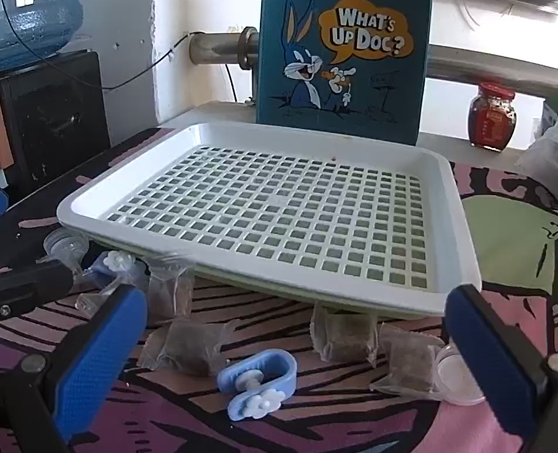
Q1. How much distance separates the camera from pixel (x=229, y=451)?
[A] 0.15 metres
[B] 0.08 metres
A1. [A]

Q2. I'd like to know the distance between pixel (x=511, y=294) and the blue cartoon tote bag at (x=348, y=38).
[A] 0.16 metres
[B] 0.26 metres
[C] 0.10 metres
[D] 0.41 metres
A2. [D]

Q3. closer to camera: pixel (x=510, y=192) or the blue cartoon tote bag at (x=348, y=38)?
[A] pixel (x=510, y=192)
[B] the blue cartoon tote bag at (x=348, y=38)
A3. [A]

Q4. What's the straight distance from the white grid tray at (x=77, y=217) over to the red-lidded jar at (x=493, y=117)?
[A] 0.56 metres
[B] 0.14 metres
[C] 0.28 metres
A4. [A]

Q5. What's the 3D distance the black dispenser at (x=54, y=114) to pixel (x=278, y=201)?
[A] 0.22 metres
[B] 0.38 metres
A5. [B]

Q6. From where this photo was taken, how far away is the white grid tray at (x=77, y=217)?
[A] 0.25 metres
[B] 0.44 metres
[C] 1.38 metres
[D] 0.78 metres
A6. [A]

